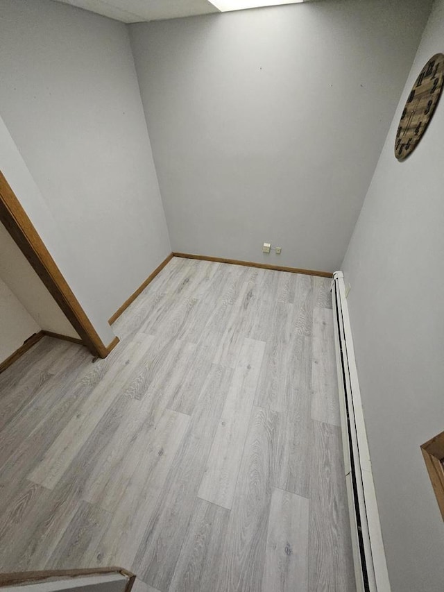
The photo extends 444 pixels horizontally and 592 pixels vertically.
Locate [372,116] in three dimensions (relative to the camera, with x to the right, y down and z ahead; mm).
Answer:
(1077, -1277, 1646)

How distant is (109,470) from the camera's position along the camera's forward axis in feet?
4.21

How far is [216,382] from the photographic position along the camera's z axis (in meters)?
1.66

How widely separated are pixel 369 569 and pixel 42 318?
2447 millimetres

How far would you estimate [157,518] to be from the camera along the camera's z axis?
3.70 feet

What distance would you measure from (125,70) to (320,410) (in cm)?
285

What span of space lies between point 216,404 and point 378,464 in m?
0.89

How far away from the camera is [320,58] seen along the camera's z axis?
60.5 inches

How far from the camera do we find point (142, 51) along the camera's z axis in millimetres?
1771

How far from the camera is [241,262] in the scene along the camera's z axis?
276cm

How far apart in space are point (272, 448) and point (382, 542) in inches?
21.6

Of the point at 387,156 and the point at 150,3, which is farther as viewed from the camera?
the point at 387,156

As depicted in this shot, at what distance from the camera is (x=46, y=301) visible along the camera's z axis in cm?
172

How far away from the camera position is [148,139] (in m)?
2.21

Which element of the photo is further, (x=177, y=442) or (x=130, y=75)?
(x=130, y=75)

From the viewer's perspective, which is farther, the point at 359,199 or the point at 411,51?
the point at 359,199

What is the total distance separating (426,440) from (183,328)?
1.66 meters

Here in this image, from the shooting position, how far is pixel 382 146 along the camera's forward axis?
5.67 ft

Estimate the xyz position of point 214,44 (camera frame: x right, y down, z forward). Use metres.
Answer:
(-0.06, -1.79, 1.64)

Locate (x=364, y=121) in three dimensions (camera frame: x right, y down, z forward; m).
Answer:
(1.04, -1.27, 1.68)

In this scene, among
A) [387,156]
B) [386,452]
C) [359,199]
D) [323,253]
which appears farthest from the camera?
[323,253]

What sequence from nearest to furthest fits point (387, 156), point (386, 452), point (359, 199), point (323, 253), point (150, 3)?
point (386, 452) < point (150, 3) < point (387, 156) < point (359, 199) < point (323, 253)

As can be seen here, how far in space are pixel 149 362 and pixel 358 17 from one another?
8.56 feet
